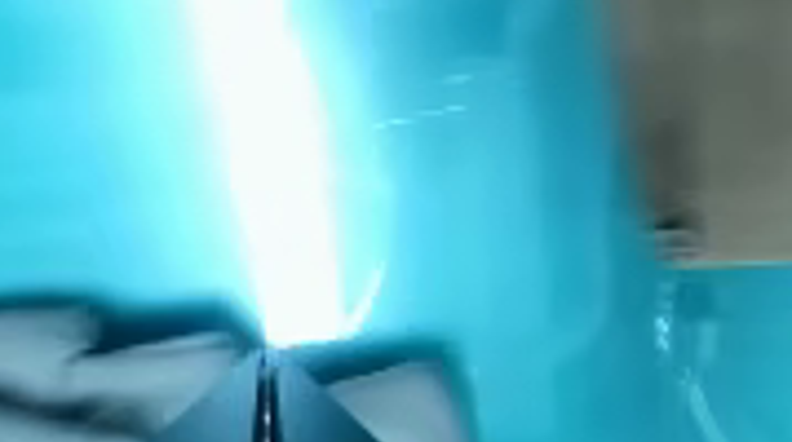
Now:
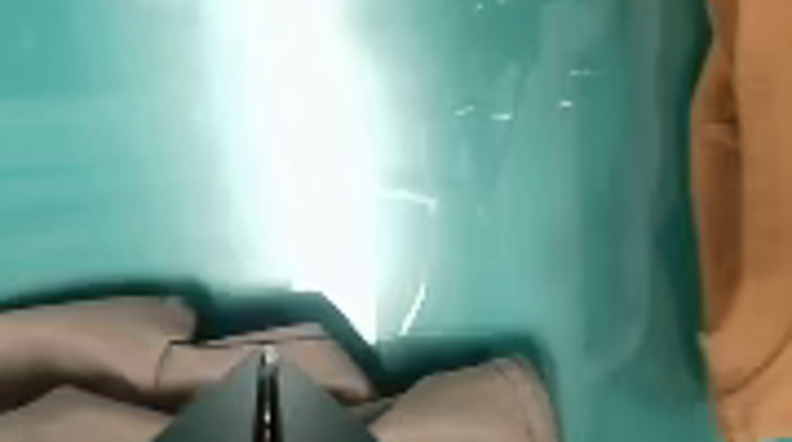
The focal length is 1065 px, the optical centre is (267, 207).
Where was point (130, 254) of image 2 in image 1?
[33, 261]
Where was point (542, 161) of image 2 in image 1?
[446, 157]
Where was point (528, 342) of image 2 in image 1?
[440, 341]
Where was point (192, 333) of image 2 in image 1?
[98, 342]
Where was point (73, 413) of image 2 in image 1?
out of view
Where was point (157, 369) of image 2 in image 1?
[65, 378]
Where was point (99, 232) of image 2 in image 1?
[0, 239]
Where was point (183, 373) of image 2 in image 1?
[92, 382]
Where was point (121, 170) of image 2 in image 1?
[20, 175]
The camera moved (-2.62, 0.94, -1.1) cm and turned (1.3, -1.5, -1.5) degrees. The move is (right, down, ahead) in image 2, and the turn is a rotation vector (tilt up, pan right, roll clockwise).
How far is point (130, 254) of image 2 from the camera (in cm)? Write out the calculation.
Match in image 1: (33, 261)
Lens distortion: small
Without the rotation = (33, 261) rotated by (-1.3, 1.5, 1.5) degrees = (60, 279)
Parallax in x = 60 - 130 = -70 px
Pixels from centre = 60 - 267 = -207 px
Depth = (focal length × move right - pixels from centre × move ahead) / parallax = (1065 × (-2.62) - (-207) × (-1.1)) / (-70) = (-2790.3 - 227.7) / (-70) = -3018 / (-70) = 43.1 cm
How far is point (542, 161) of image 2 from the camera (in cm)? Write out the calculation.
Match in image 1: (446, 157)
Lens distortion: small
Without the rotation = (446, 157) rotated by (-1.3, 1.5, 1.5) degrees = (476, 186)
Parallax in x = 476 - 542 = -66 px
Pixels from centre = 476 - 267 = 209 px
Depth = (focal length × move right - pixels from centre × move ahead) / parallax = (1065 × (-2.62) - 209 × (-1.1)) / (-66) = (-2790.3 - (-229.9)) / (-66) = -2560.4 / (-66) = 38.8 cm
